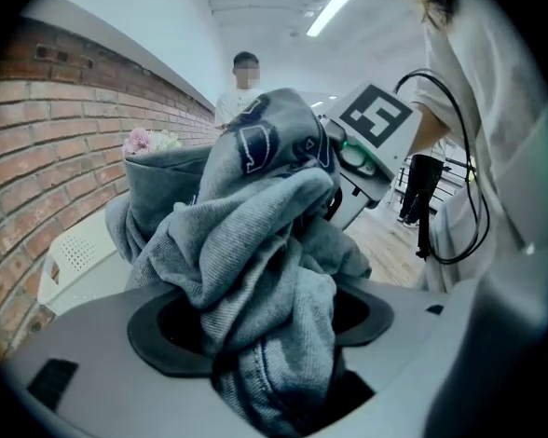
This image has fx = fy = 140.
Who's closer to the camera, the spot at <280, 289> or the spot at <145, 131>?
the spot at <280, 289>
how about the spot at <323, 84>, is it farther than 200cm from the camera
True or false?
true
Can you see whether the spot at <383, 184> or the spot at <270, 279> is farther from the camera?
the spot at <383, 184>
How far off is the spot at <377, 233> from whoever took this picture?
157.8cm
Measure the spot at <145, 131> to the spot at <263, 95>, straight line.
48.6cm
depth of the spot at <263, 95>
9.2cm
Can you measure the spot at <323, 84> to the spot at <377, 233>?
346.0cm
